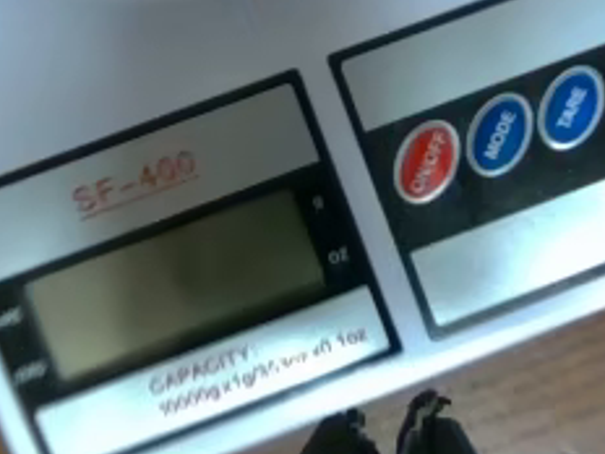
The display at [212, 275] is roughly 0.021 metres across.
